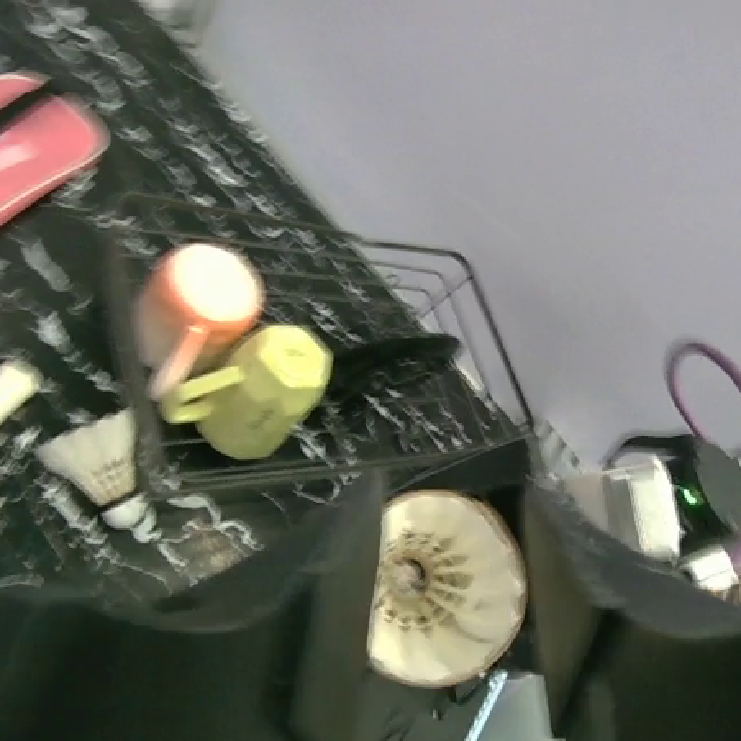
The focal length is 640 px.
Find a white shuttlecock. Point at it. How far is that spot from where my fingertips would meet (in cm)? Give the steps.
Where the fingertips would meet: pixel (451, 482), depth ≈ 14.9 cm
White shuttlecock: pixel (451, 574), depth ≈ 23.5 cm
Forward = object depth - fingertip depth = 23.5 - 14.9 = 8.6 cm
Right of the fingertips ≈ -0.1 cm
Down from the fingertips ≈ 4.5 cm
Straight-line distance = √(forward² + right² + down²) = √(8.6² + (-0.1)² + 4.5²) = 9.7 cm
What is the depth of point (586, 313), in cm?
81.3
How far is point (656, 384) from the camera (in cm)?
81.8
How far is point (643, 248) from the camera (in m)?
0.74
